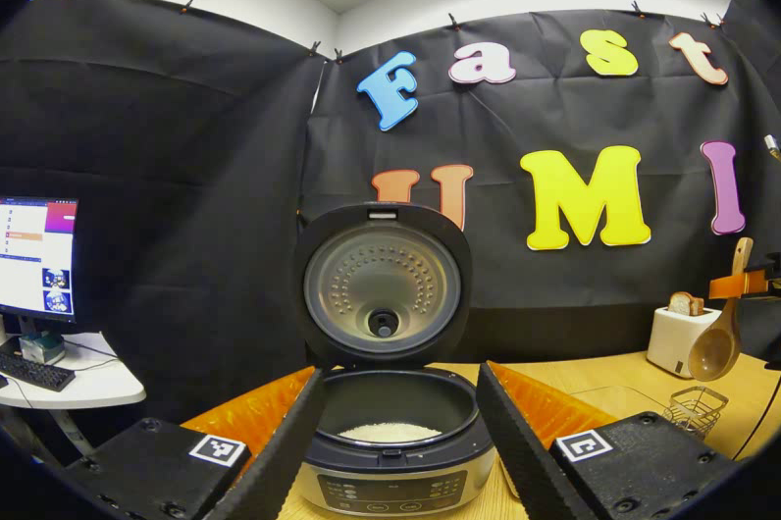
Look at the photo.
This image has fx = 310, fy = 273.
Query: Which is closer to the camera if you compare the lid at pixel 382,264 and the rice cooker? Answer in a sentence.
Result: Pretty sure it's the rice cooker.
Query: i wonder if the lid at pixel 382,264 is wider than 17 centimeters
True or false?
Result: True.
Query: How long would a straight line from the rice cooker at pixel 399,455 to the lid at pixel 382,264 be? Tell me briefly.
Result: About 23.4 centimeters.
